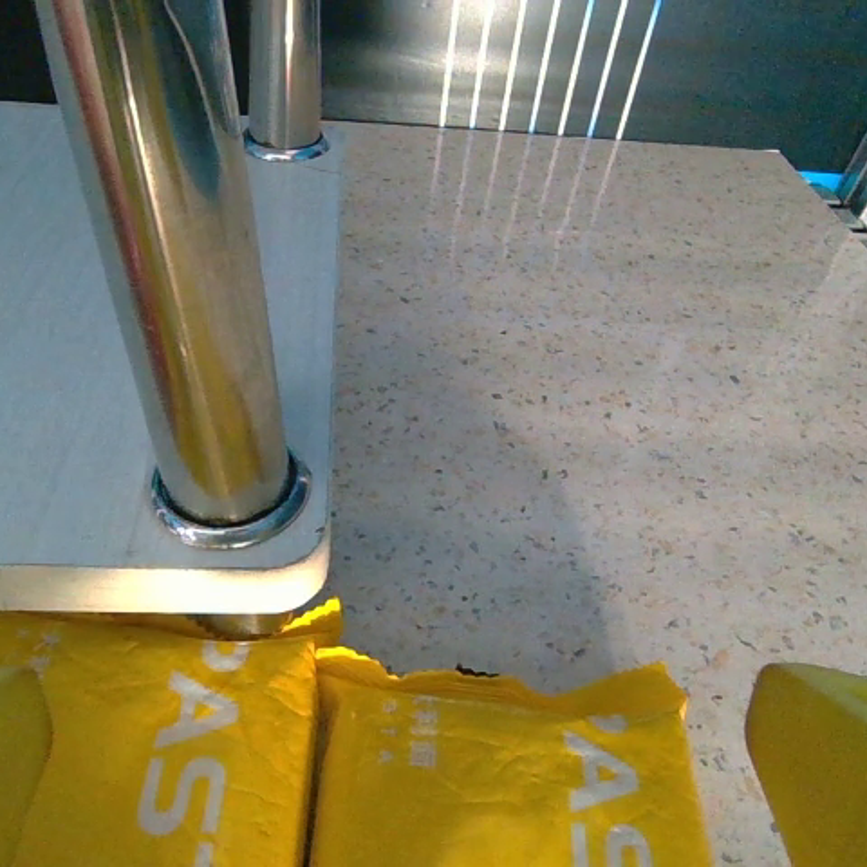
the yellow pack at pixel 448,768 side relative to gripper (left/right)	right
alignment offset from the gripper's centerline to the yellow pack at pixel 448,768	1.1 cm to the right, 4.9 cm down
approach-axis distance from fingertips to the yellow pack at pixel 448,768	2.9 cm
